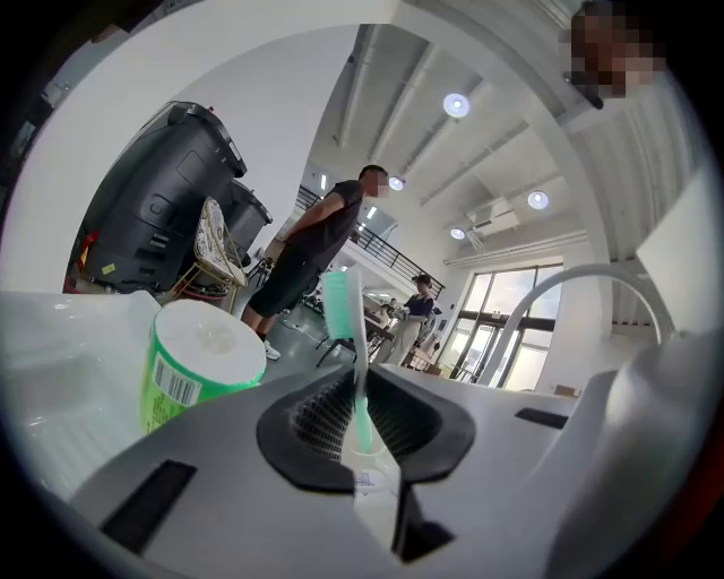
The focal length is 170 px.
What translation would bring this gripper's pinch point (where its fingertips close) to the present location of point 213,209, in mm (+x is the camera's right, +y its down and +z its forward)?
(-766, -439, 574)

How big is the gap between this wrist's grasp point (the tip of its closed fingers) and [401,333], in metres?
2.029

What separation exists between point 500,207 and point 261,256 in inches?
245.59

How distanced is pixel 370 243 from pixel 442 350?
492.4 cm

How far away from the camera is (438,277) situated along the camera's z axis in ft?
22.719

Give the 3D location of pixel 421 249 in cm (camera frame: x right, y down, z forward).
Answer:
(255.7, -143.3, 676.0)

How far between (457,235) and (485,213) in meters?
1.395

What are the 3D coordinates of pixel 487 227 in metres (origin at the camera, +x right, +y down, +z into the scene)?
(4.165, -1.836, 4.684)

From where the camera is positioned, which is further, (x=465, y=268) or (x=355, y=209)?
(x=465, y=268)

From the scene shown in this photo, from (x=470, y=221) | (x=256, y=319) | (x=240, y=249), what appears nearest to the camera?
(x=256, y=319)

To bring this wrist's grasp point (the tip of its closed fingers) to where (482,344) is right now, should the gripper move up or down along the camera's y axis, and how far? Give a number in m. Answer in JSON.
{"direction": "down", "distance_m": 1.890}

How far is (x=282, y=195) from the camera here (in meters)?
2.770

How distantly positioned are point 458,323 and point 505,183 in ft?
16.134

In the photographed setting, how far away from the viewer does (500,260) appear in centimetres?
468.4

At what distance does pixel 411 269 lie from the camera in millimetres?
6632

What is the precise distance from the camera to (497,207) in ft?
12.514

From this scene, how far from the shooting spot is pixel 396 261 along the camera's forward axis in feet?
21.074

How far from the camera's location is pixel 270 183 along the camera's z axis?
217.9 cm

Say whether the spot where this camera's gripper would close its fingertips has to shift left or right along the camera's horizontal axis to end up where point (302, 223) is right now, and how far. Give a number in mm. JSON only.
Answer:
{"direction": "left", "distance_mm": 326}

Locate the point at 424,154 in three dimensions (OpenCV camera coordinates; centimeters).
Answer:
(204.2, -406.5, 440.4)

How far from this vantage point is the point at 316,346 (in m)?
2.057

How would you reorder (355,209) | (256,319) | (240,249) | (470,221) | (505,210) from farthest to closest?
(470,221) > (505,210) > (240,249) > (355,209) > (256,319)

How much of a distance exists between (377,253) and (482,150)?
4779 mm

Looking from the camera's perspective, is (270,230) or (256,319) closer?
(256,319)

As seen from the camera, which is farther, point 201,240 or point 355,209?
point 355,209

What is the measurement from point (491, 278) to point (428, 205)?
366.3 centimetres

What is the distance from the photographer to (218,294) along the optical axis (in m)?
1.336
